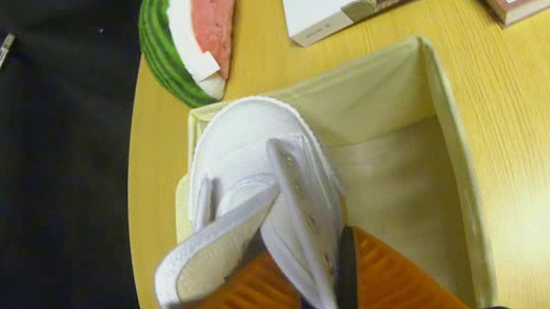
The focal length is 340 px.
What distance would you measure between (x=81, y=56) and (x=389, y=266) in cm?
98.6

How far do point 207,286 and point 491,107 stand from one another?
1.126 feet

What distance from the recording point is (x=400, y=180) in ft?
1.16

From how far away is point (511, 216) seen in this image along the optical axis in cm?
28.9

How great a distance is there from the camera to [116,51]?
87.9 centimetres

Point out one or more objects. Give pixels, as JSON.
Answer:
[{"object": "open storage box", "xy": [453, 147]}, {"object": "white shoe", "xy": [261, 177]}]

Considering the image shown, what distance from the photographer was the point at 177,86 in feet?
1.54

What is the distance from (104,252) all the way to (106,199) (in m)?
0.17

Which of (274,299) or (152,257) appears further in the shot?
(152,257)

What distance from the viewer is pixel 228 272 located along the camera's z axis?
11.8 centimetres

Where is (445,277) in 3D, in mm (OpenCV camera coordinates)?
(168, 156, 308)

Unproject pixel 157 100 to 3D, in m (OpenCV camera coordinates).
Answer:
(-0.219, -0.105, 0.601)

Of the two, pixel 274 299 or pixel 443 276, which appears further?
pixel 443 276

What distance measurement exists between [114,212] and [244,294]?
0.89 metres

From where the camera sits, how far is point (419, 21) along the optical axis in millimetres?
369

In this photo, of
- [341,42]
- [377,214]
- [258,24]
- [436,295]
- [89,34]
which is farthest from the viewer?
[89,34]

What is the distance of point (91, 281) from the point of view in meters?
0.75

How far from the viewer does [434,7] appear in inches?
14.19
